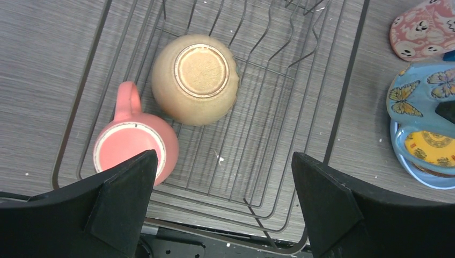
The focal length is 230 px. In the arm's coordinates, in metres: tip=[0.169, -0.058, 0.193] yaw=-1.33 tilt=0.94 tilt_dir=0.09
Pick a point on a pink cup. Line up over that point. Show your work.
Pink cup: pixel (138, 133)
Going straight down, the gripper lands at: (198, 149)
Gap right in the image ≈ -0.061 m
Gap up in the image ≈ 0.018 m
Image right, in the arm's axes = (cos(yaw), sin(yaw)) = (cos(-1.33), sin(-1.33)) = (0.238, -0.971)
Image up, in the arm's axes = (-sin(yaw), cos(yaw)) = (0.971, 0.238)
Move = gap right * image right + gap up * image up = -0.061 * (0.238, -0.971) + 0.018 * (0.971, 0.238) = (0.003, 0.064) m
New position = tip + move = (0.169, -0.058) + (0.003, 0.064) = (0.172, 0.006) m
Length of the move = sqrt(0.003^2 + 0.064^2) = 0.064 m
Lined up to begin with (within 0.02 m)? 0.064 >= 0.02, so no
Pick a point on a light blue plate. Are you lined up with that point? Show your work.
Light blue plate: pixel (438, 183)
Going straight down, the gripper lands at: (198, 149)
Gap right in the image ≈ 0.393 m
Gap up in the image ≈ -0.059 m
Image right, in the arm's axes = (cos(yaw), sin(yaw)) = (cos(-1.33), sin(-1.33)) = (0.238, -0.971)
Image up, in the arm's axes = (-sin(yaw), cos(yaw)) = (0.971, 0.238)
Move = gap right * image right + gap up * image up = 0.393 * (0.238, -0.971) + (-0.059) * (0.971, 0.238) = (0.036, -0.396) m
New position = tip + move = (0.169, -0.058) + (0.036, -0.396) = (0.205, -0.454) m
Length of the move = sqrt(0.036^2 + (-0.396)^2) = 0.398 m
Lined up (within 0.02 m)? 0.398 >= 0.02, so no
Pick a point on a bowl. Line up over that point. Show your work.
Bowl: pixel (195, 75)
Going straight down, the gripper lands at: (198, 149)
Gap right in the image ≈ -0.012 m
Gap up in the image ≈ 0.081 m
Image right, in the arm's axes = (cos(yaw), sin(yaw)) = (cos(-1.33), sin(-1.33)) = (0.238, -0.971)
Image up, in the arm's axes = (-sin(yaw), cos(yaw)) = (0.971, 0.238)
Move = gap right * image right + gap up * image up = -0.012 * (0.238, -0.971) + 0.081 * (0.971, 0.238) = (0.076, 0.031) m
New position = tip + move = (0.169, -0.058) + (0.076, 0.031) = (0.245, -0.027) m
Length of the move = sqrt(0.076^2 + 0.031^2) = 0.082 m
Lined up to begin with (within 0.02 m)? 0.082 >= 0.02, so no
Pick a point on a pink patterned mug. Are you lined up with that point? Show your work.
Pink patterned mug: pixel (422, 29)
Going straight down, the gripper lands at: (198, 149)
Gap right in the image ≈ 0.322 m
Gap up in the image ≈ 0.176 m
Image right, in the arm's axes = (cos(yaw), sin(yaw)) = (cos(-1.33), sin(-1.33)) = (0.238, -0.971)
Image up, in the arm's axes = (-sin(yaw), cos(yaw)) = (0.971, 0.238)
Move = gap right * image right + gap up * image up = 0.322 * (0.238, -0.971) + 0.176 * (0.971, 0.238) = (0.248, -0.271) m
New position = tip + move = (0.169, -0.058) + (0.248, -0.271) = (0.417, -0.329) m
Length of the move = sqrt(0.248^2 + (-0.271)^2) = 0.367 m
Lined up (within 0.02 m)? 0.367 >= 0.02, so no
